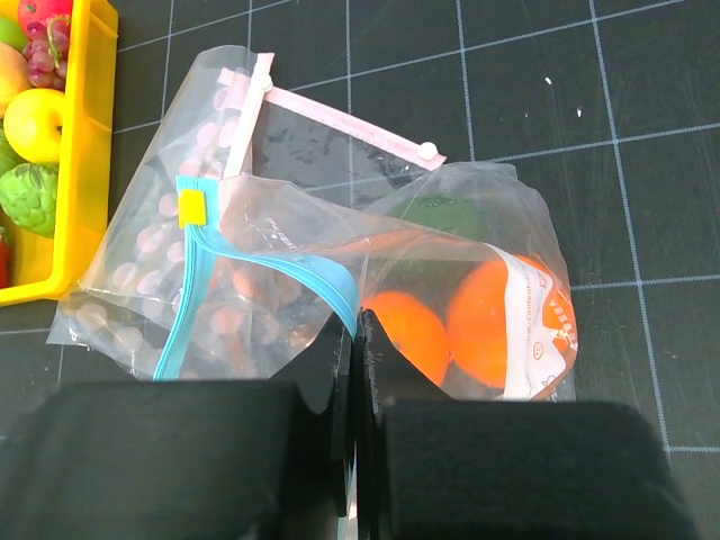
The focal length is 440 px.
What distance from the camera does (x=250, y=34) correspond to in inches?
17.87

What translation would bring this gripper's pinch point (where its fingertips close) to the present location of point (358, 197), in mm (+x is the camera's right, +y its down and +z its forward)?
(0, -80, 230)

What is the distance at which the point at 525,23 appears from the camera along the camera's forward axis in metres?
0.367

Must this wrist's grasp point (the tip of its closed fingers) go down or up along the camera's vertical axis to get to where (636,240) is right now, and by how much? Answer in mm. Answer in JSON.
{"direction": "up", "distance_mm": 39}

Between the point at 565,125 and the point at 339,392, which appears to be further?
the point at 565,125

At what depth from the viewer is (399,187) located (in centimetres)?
36.9

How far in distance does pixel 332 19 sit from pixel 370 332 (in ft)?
1.330

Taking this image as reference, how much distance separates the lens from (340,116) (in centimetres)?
39.9

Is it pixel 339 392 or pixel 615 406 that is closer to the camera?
pixel 615 406

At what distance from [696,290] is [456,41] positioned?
0.272 m

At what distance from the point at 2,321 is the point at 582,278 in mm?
574

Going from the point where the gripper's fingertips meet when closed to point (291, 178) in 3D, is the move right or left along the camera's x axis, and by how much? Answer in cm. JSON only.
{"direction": "left", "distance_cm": 6.1}

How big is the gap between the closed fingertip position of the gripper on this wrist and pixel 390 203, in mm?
229

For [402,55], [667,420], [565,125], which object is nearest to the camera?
[667,420]

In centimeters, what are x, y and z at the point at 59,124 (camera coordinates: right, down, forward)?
(-30.0, -14.3, 43.1)

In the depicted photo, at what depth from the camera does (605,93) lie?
1.101 ft

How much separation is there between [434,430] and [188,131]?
0.464m

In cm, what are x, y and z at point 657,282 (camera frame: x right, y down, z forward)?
(20.3, 0.9, 30.0)

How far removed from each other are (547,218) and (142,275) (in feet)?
1.132

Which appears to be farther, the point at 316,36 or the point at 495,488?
the point at 316,36

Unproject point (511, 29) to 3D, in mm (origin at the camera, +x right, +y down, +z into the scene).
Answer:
(126, -203, 369)

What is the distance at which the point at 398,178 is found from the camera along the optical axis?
1.216 ft

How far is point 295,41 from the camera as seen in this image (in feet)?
1.426

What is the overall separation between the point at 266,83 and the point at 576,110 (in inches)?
10.90

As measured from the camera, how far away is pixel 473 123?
0.362 metres

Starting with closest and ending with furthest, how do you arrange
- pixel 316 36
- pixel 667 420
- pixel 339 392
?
pixel 339 392 < pixel 667 420 < pixel 316 36

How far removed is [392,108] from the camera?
0.387m
